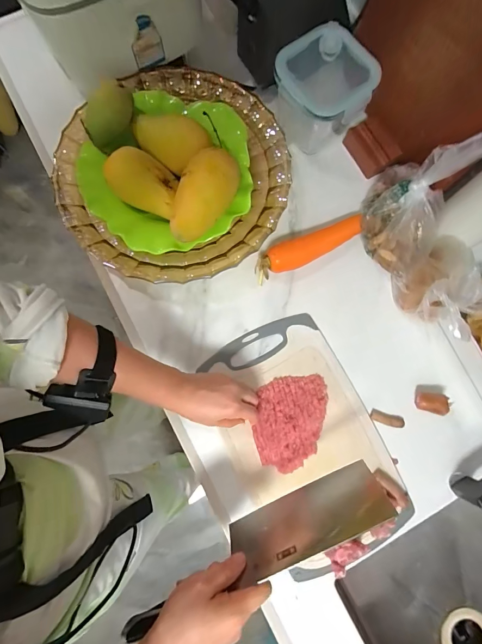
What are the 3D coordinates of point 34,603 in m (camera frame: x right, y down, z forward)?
(-0.195, 0.266, 0.305)

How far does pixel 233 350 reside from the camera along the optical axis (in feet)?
1.638

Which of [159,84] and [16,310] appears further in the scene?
[159,84]

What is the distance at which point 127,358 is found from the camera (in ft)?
1.194

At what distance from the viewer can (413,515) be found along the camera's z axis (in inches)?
18.17

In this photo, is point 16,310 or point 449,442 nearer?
point 16,310

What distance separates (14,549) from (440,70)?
74.2 cm

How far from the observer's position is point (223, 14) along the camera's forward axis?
0.640 m

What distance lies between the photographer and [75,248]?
54.78 inches

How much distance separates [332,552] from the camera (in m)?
0.436

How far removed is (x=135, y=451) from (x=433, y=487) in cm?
110.9

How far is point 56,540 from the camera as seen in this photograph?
325 mm

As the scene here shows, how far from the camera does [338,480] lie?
0.380 m

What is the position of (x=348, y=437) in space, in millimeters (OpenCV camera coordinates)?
(159, 170, 476)

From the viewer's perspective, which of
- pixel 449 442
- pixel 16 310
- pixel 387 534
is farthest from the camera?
pixel 449 442

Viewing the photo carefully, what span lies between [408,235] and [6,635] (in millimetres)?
623

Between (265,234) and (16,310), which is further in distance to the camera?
(265,234)

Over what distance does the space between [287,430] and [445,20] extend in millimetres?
565

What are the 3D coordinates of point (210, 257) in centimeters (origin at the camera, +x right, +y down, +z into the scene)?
(-4.8, -10.0, 50.0)

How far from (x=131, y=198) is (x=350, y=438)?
485 mm

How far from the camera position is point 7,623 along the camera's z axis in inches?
11.15

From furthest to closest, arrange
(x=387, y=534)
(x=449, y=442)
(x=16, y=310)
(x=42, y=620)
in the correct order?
1. (x=449, y=442)
2. (x=387, y=534)
3. (x=42, y=620)
4. (x=16, y=310)

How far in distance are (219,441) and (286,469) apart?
103 mm
